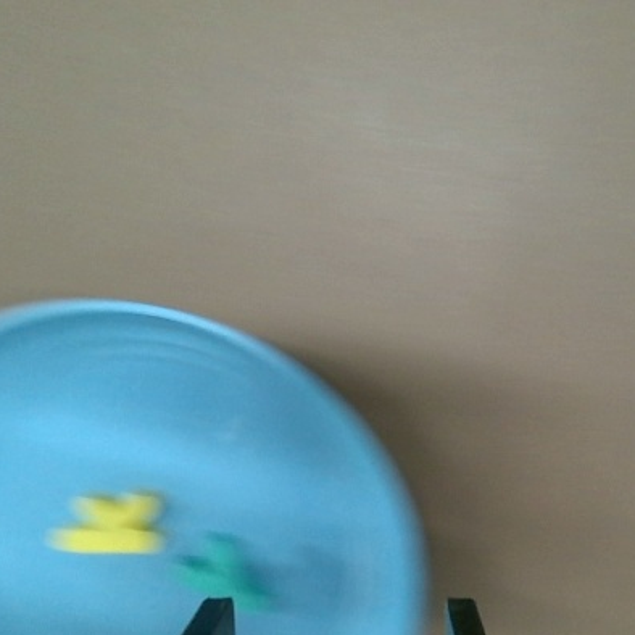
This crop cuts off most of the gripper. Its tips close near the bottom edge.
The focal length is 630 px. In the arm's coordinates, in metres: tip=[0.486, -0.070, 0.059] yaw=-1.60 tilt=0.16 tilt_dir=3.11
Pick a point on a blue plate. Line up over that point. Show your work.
Blue plate: at (37, 406)
Where the gripper would land: (348, 528)
Error right in the picture ≈ -0.105 m
Error up in the picture ≈ 0.046 m
Picture right, in the arm's axes = (cos(yaw), sin(yaw)) = (cos(-1.60), sin(-1.60)) = (-0.029, -1.000)
Picture up, in the arm's axes = (-sin(yaw), cos(yaw)) = (1.000, -0.029)
Move = error right × picture right + error up × picture up = -0.105 × (-0.029, -1.000) + 0.046 × (1.000, -0.029) = (0.049, 0.104) m
Target = tip + move = (0.486, -0.070) + (0.049, 0.104) = (0.535, 0.034) m
Distance to move = √(0.049² + 0.104²) = 0.115 m
Lined up already (within 0.02 m)? 0.115 ≥ 0.02, so no
